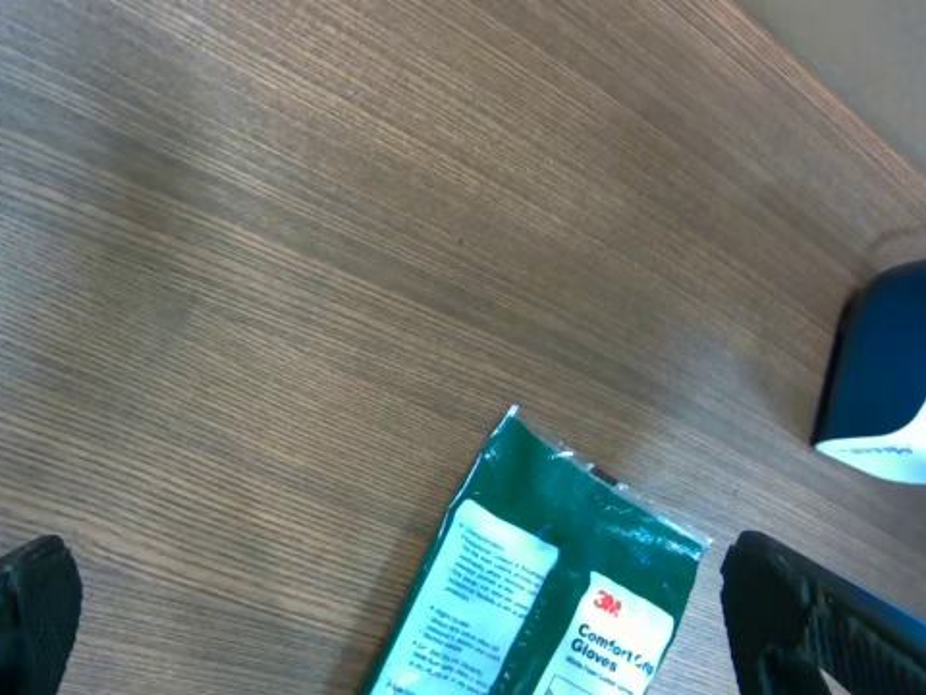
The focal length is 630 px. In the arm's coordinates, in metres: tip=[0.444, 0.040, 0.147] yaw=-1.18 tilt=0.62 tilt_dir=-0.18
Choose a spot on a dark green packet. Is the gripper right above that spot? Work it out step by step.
Dark green packet: pixel (550, 587)
Where the gripper would land: (251, 456)
Gap right in the picture ≈ 0.128 m
Gap up in the picture ≈ -0.059 m
Picture right, in the arm's axes = (cos(yaw), sin(yaw)) = (cos(-1.18), sin(-1.18)) = (0.381, -0.925)
Picture up, in the arm's axes = (-sin(yaw), cos(yaw)) = (0.925, 0.381)
Move = gap right * picture right + gap up * picture up = 0.128 * (0.381, -0.925) + (-0.059) * (0.925, 0.381) = (-0.006, -0.141) m
Target = tip + move = (0.444, 0.040) + (-0.006, -0.141) = (0.438, -0.101) m
Length of the move = sqrt((-0.006)^2 + (-0.141)^2) = 0.141 m
Lined up (within 0.02 m)? 0.141 >= 0.02, so no
